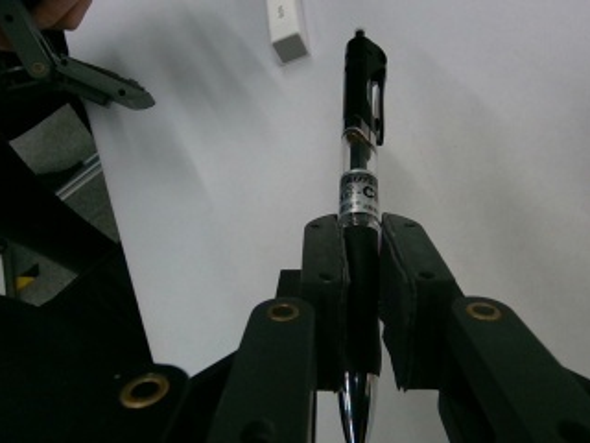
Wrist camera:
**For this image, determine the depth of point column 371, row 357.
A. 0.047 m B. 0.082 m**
B

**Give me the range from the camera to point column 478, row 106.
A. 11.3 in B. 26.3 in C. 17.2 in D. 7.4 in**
D

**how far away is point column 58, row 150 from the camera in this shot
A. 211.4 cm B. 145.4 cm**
B

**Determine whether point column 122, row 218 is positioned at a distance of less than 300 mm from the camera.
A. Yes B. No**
A

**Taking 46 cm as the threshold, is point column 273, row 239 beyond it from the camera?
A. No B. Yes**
A

